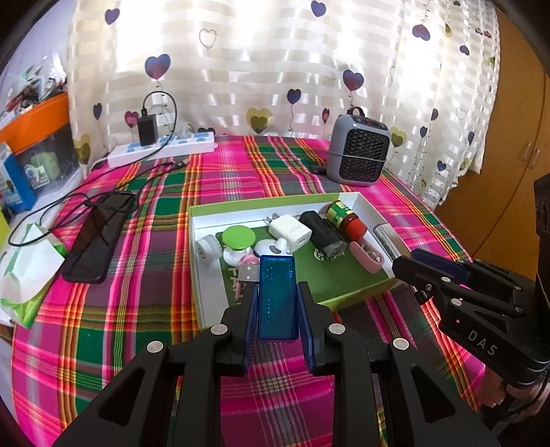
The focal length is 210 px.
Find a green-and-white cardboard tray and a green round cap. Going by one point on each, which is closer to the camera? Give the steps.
Green-and-white cardboard tray: at (209, 219), depth ~ 24.4 cm
Green round cap: at (237, 238), depth ~ 20.5 cm
Comparison: 20.5 < 24.4
Closer to the camera: green round cap
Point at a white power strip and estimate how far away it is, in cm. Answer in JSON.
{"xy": [199, 143], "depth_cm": 39.6}
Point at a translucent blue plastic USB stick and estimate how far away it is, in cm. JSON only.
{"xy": [277, 309], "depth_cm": 10.9}
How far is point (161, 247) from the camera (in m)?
0.221
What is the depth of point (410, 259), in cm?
13.0
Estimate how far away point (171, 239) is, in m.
0.231
